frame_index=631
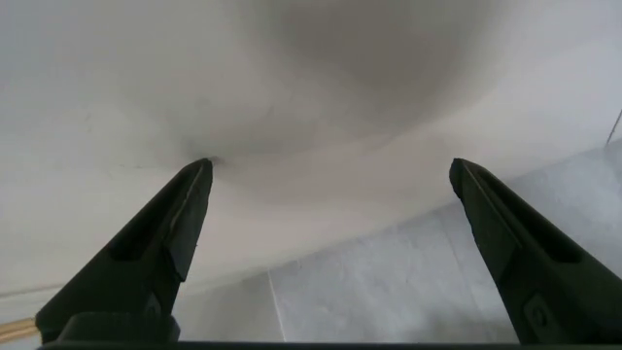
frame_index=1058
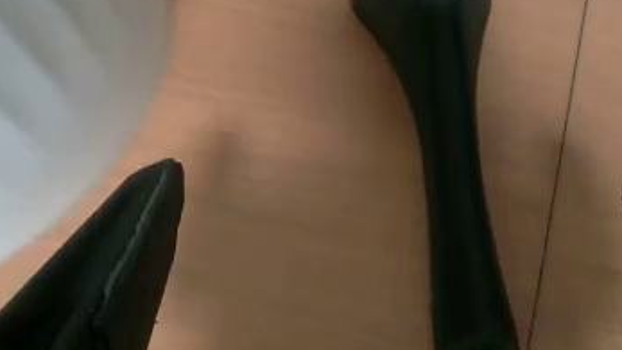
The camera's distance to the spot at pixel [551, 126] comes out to 20 cm.
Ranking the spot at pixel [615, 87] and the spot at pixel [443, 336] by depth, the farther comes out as the spot at pixel [615, 87].
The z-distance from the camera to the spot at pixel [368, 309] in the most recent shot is 17 cm.
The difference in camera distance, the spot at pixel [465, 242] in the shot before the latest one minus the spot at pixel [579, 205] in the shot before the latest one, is 11 cm.
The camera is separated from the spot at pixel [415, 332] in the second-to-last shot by 71 cm.
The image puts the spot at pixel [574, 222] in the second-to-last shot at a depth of 53 cm.
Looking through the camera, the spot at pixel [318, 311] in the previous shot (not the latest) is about 88 cm away.
